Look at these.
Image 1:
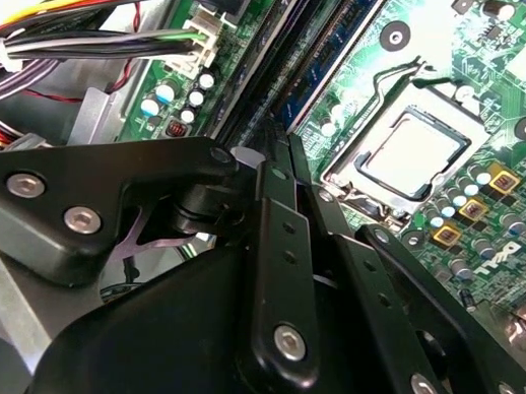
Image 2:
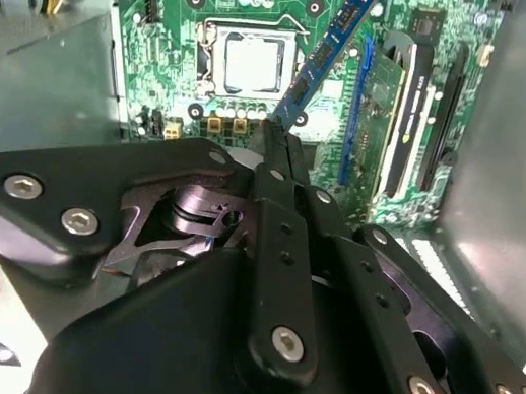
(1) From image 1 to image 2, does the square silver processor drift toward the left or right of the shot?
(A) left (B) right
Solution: A
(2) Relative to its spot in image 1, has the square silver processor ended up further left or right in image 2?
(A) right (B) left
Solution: B
